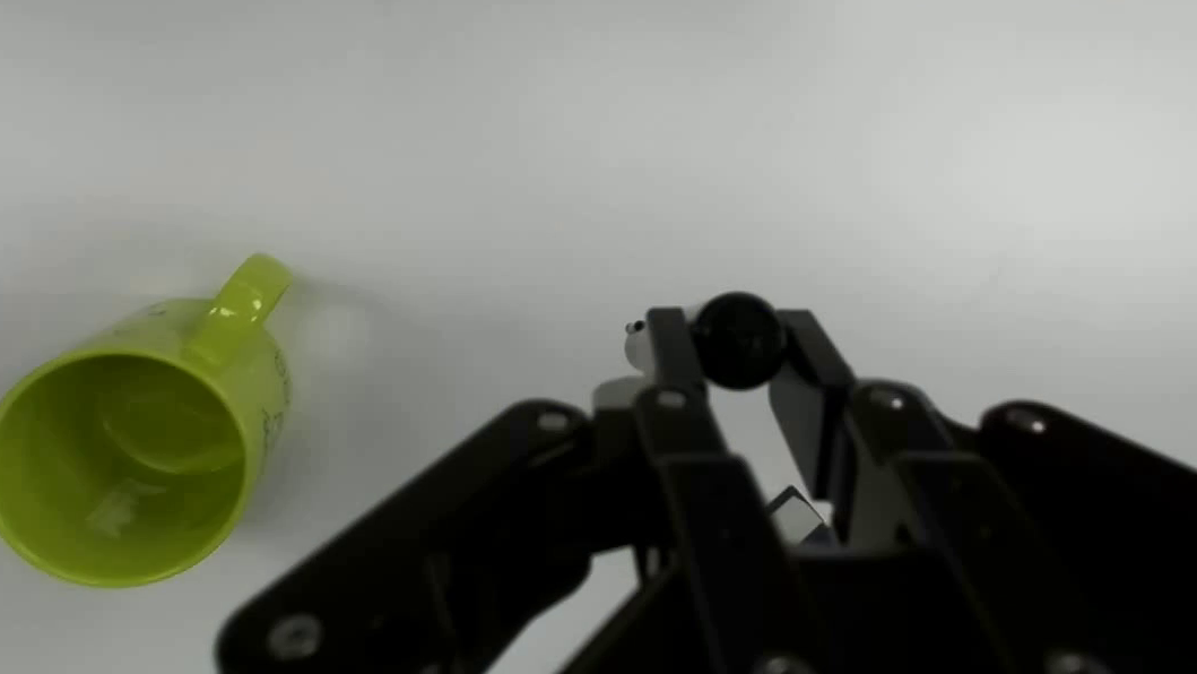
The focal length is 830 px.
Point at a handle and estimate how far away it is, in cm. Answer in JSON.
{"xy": [252, 291], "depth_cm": 30.6}
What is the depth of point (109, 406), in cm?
35.5
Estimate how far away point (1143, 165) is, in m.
0.448
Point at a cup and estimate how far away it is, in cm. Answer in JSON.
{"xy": [132, 432], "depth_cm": 36.1}
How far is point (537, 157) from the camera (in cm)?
38.5
